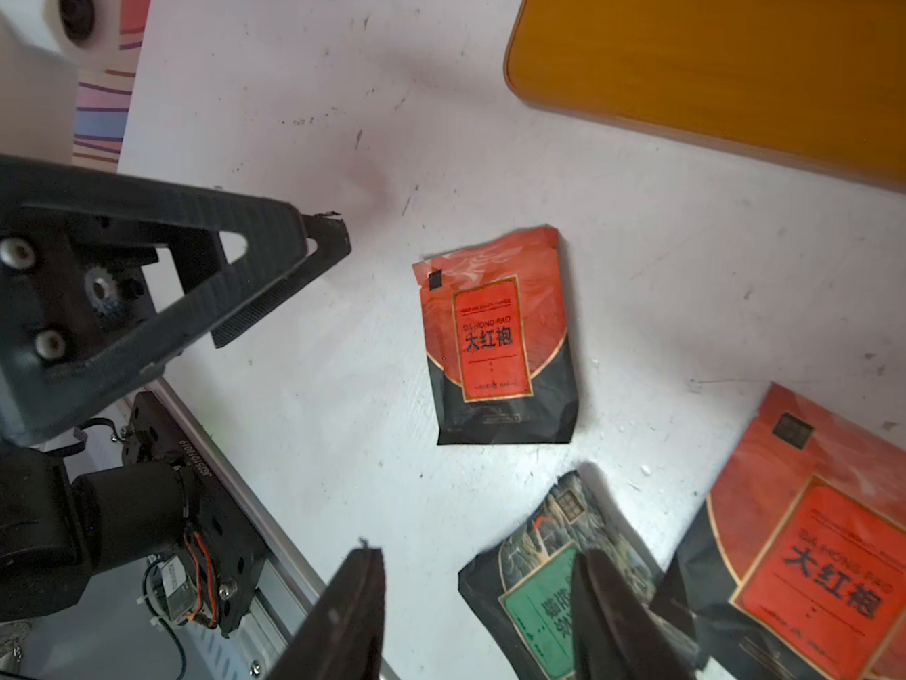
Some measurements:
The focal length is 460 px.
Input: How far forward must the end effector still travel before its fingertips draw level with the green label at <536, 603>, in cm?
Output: 6.1 cm.
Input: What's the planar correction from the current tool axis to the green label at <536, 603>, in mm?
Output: Right: 21 mm and down: 102 mm.
